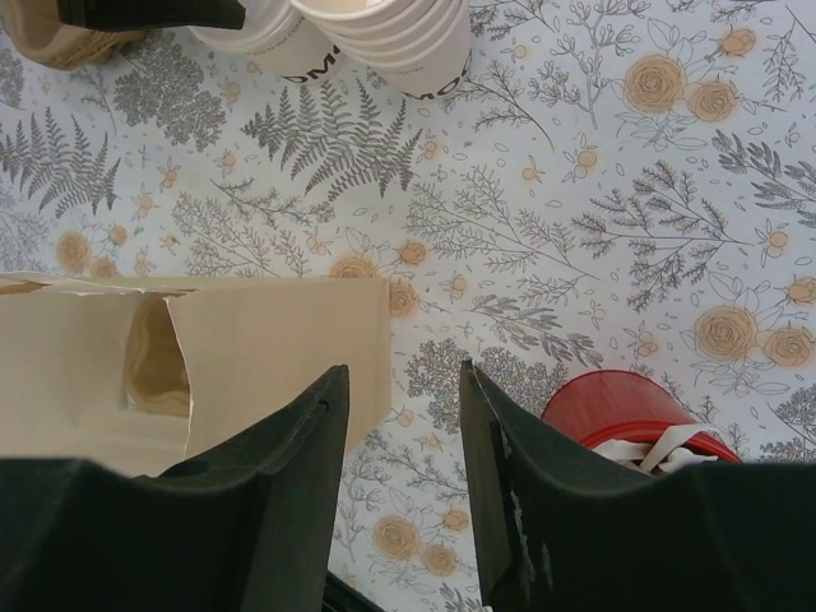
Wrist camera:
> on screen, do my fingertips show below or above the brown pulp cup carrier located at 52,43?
Below
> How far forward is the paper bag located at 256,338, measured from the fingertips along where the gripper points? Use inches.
1.5 inches
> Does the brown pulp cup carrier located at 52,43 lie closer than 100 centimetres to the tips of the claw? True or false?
True
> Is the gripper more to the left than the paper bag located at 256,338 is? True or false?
False
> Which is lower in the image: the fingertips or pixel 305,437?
Pixel 305,437
